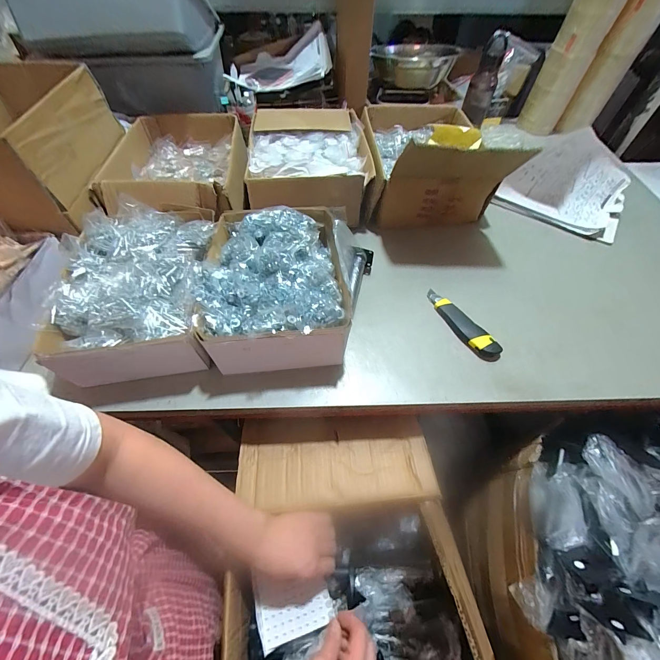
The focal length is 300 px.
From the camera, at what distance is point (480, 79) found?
72.9cm

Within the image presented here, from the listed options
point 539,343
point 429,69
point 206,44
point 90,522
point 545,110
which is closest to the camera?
point 90,522

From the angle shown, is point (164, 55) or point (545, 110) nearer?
point (164, 55)

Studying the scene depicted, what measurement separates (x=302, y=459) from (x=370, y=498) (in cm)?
12.3

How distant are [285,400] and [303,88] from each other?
786 mm

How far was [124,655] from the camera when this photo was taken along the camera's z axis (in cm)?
19.8

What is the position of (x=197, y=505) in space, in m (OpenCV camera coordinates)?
(-0.167, 0.220, 0.378)

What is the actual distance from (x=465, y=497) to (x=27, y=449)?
79.5 cm

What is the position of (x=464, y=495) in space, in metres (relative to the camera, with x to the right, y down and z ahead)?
(0.320, 0.394, 0.717)

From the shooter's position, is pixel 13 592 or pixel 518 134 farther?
pixel 518 134

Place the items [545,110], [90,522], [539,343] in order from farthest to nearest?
[545,110] → [539,343] → [90,522]

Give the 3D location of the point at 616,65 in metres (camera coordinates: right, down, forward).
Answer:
(0.756, -0.698, 0.795)

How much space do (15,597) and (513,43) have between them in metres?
1.264

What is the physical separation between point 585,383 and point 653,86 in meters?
1.092

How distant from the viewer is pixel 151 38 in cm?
67.5

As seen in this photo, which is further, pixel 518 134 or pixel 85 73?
pixel 518 134

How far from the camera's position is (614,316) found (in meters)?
0.579

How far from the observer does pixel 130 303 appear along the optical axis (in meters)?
0.444

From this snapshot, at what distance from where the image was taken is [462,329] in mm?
548

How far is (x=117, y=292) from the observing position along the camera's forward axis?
0.459 metres

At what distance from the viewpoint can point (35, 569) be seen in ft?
0.564

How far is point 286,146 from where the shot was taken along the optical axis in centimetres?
66.3

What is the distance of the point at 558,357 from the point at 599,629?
14.29 inches
